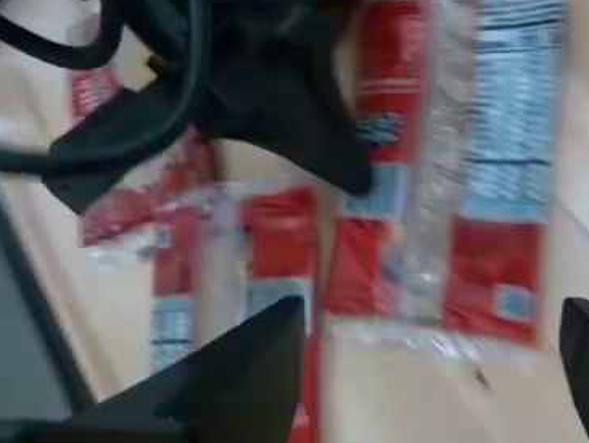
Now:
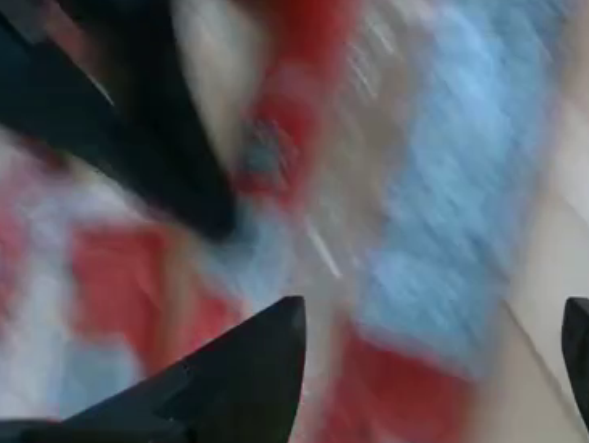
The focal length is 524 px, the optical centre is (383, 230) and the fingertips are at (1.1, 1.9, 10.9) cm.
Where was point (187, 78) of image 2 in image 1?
[342, 96]
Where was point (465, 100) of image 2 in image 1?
[506, 83]
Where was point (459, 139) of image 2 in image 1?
[509, 109]
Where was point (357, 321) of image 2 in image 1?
[463, 219]
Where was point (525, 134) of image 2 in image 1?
[547, 98]
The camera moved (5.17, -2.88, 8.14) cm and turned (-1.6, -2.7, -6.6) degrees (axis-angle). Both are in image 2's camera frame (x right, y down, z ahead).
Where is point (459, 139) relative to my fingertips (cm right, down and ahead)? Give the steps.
Match in image 1: (509, 109)
Lens distortion: small
Corrected for the turn = (509, 109) rotated by (1.6, 2.7, 6.6) degrees = (551, 109)
Shift in x = 551 - 459 = 92 px
Pixels from centre = 551 - 383 = 168 px
Depth = (focal length · move right - pixels from centre · move ahead) / shift = (524 · 5.17 - 168 · 8.14) / 92 = (2709.08 - 1367.52) / 92 = 1341.56 / 92 = 14.6 cm
Right of the camera = (x - centre x) · depth / focal length = (459 - 383) · 14.6 / 524 = 2.1 cm
Down from the camera = (y - centre y) · depth / focal length = (139 - 230) · 14.6 / 524 = -2.5 cm
Offset = (right, down, depth) - fingertips = (2.1, -2.5, 14.6) - (1.1, 1.9, 10.9) = (1.0, -4.4, 3.7) cm
Between the fingers? no
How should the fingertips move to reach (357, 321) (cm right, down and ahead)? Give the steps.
Match in image 1: (463, 219)
Lens distortion: small
Corrected for the turn = (463, 219) rotated by (1.6, 2.7, 6.6) degrees = (490, 215)
Shift in x = 490 - 357 = 133 px
Pixels from centre = 490 - 383 = 107 px
Depth = (focal length · move right - pixels from centre · move ahead) / shift = (524 · 5.17 - 107 · 8.14) / 133 = (2709.08 - 870.98) / 133 = 1838.1 / 133 = 13.8 cm
Right of the camera = (x - centre x) · depth / focal length = (357 - 383) · 13.8 / 524 = -0.7 cm
Down from the camera = (y - centre y) · depth / focal length = (321 - 230) · 13.8 / 524 = 2.4 cm
Offset = (right, down, depth) - fingertips = (-0.7, 2.4, 13.8) - (1.1, 1.9, 10.9) = (-1.8, 0.5, 2.9) cm
Between the fingers? no
